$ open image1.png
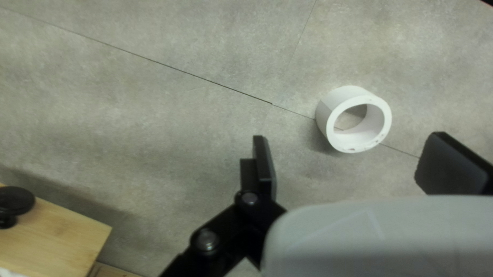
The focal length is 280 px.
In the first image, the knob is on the left.
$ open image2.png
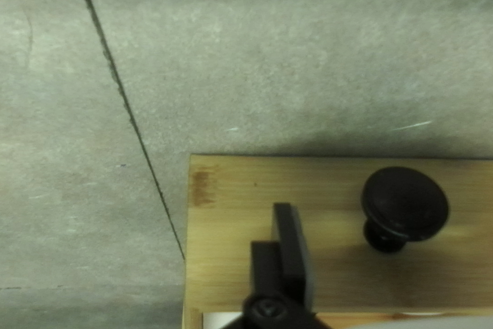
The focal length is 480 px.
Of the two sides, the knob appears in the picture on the right.
